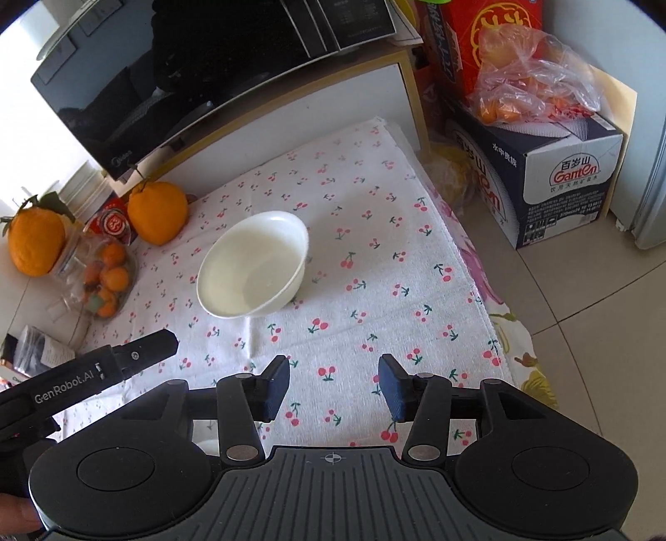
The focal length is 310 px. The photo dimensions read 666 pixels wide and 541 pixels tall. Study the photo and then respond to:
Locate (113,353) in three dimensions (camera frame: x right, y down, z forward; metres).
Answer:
(-0.125, 0.038, 0.141)

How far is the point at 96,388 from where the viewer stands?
12.2 cm

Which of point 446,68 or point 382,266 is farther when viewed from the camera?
point 446,68

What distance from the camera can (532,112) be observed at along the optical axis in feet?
1.209

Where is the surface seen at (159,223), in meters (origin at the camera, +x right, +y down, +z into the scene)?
(-0.251, -0.091, 0.388)

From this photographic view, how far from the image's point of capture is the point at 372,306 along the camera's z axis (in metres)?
0.251

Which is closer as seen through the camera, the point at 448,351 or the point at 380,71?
the point at 448,351

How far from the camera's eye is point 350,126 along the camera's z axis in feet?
1.350

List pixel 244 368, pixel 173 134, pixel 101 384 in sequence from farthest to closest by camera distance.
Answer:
pixel 173 134 > pixel 244 368 > pixel 101 384

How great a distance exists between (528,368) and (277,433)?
19.5 cm

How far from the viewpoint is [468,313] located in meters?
0.214

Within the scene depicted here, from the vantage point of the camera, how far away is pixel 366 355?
23.0 centimetres

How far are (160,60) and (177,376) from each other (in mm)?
377

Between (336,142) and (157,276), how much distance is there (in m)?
0.315

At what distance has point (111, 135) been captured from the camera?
12.31 inches

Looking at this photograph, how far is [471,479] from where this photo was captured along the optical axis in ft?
0.151

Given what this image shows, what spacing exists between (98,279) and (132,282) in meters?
0.057

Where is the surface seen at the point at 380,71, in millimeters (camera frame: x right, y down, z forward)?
(66, -309, 365)

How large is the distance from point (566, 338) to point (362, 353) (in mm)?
448

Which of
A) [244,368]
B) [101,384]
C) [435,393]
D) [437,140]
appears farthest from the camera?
[437,140]

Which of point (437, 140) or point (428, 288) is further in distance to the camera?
point (437, 140)

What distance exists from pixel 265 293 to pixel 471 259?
7.60 inches

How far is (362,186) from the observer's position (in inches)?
13.11
